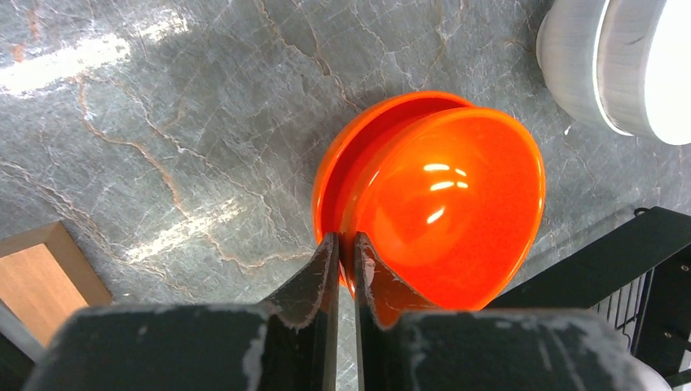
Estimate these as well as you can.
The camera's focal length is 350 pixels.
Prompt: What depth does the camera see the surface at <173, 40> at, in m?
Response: 0.160 m.

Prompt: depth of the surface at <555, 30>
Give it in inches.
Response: Looks like 8.2 in.

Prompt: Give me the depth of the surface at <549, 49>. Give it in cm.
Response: 21.4 cm from the camera.

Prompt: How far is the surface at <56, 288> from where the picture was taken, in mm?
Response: 153 mm from the camera.

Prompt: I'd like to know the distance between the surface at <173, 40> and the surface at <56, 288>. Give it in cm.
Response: Straight line: 12.2 cm.

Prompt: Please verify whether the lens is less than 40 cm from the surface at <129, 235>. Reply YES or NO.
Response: YES.

